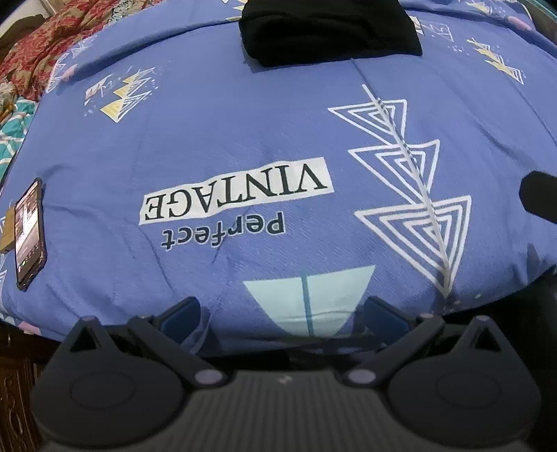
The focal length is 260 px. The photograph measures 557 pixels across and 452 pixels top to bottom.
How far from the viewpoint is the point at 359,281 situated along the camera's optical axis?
0.542ft

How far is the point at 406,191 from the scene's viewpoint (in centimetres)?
18.1

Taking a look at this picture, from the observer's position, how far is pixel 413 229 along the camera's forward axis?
0.170 metres

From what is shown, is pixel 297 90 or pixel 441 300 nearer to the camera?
pixel 441 300

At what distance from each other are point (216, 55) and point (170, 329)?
37.5cm

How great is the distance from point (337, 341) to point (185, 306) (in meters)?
0.100

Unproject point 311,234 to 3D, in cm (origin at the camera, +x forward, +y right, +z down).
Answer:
(18.0, 1.8, -0.3)

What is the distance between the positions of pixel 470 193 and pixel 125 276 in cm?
29.0

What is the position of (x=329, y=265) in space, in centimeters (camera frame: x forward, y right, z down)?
(17.1, 2.9, 1.8)

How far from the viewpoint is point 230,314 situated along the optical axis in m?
0.166

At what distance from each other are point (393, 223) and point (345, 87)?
0.162 m

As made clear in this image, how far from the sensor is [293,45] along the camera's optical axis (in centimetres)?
24.2

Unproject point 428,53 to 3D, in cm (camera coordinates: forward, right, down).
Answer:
(25.1, 19.9, -25.9)

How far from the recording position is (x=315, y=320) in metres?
0.162

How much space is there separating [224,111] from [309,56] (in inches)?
5.05

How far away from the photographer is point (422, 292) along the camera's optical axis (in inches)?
6.21

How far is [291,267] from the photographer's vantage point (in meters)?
0.173

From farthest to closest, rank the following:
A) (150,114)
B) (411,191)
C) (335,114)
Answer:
(150,114) → (335,114) → (411,191)

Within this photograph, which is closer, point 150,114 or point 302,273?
point 302,273

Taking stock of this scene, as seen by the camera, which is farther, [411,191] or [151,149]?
[151,149]

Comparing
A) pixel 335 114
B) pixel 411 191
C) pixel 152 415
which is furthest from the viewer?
pixel 335 114

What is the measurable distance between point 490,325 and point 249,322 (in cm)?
14.0

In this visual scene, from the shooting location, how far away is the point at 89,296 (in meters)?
0.178
